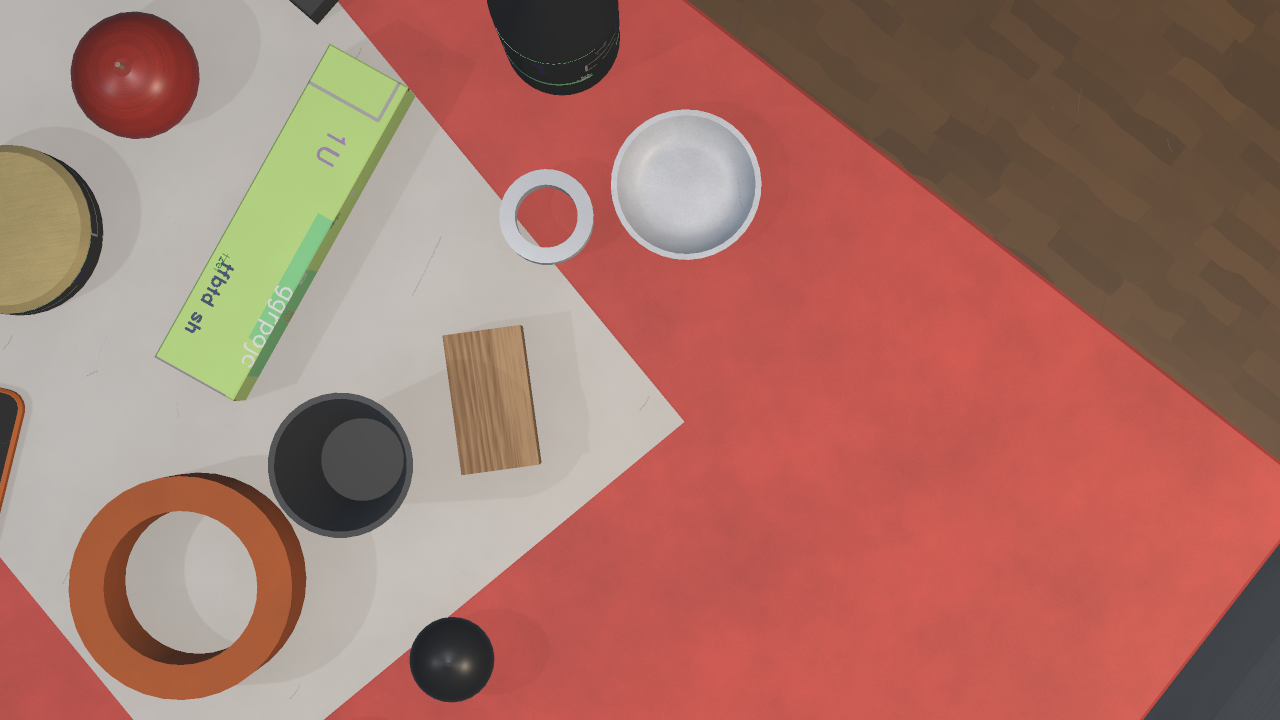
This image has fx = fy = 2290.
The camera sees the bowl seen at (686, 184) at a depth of 117.8 cm.
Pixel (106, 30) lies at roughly 112.9 cm from the camera.
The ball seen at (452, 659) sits 113.5 cm from the camera.
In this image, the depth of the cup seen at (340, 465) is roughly 117.4 cm.
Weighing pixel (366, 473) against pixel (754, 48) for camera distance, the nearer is pixel (366, 473).
